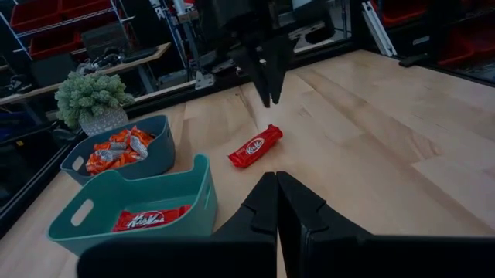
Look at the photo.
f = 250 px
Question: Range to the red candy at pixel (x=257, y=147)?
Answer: Looks like 35.1 cm.

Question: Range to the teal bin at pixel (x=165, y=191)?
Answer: Looks like 31.3 cm.

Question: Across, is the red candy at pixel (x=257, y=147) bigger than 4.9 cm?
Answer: no

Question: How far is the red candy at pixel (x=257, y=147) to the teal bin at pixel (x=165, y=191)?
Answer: Looks like 13.3 cm.

